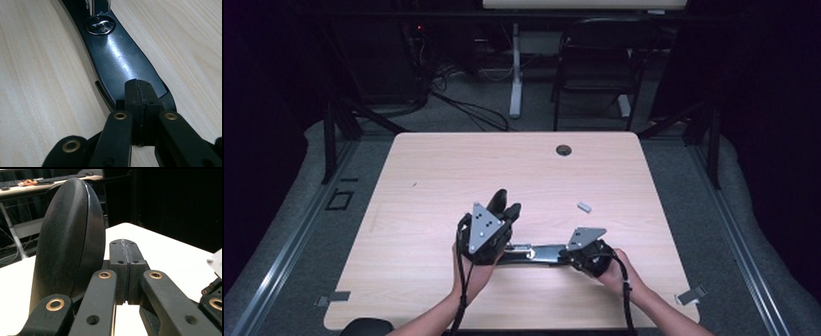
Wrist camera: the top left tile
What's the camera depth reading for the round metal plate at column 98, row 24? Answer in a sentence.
The distance between the lens and the round metal plate at column 98, row 24 is 13.8cm.
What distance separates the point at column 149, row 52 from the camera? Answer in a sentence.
The point at column 149, row 52 lies at roughly 15.0cm from the camera.
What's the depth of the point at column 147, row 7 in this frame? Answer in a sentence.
The camera sees the point at column 147, row 7 at a depth of 17.4cm.
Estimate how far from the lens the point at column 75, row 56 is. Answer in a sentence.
Judging by eye, the point at column 75, row 56 is 14.3cm from the camera.
